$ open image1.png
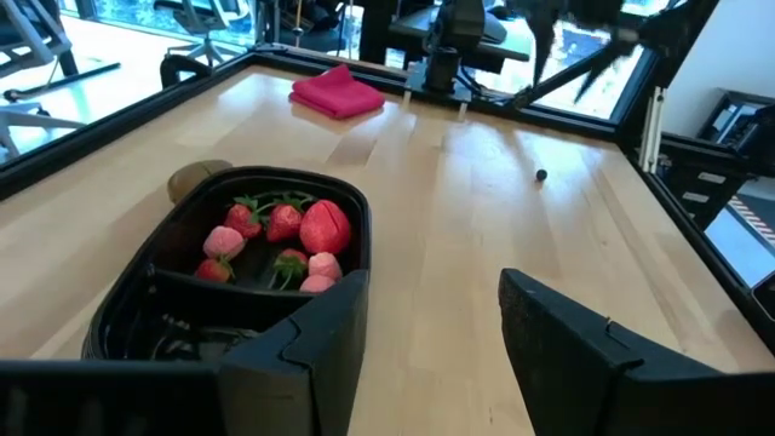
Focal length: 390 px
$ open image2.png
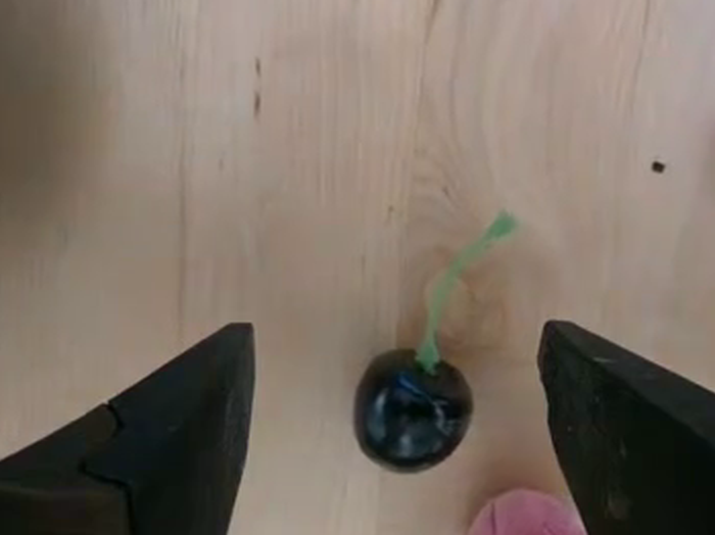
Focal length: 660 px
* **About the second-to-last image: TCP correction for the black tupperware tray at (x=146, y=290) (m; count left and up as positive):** [0.178, -0.079]
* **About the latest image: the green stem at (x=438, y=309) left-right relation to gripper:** right
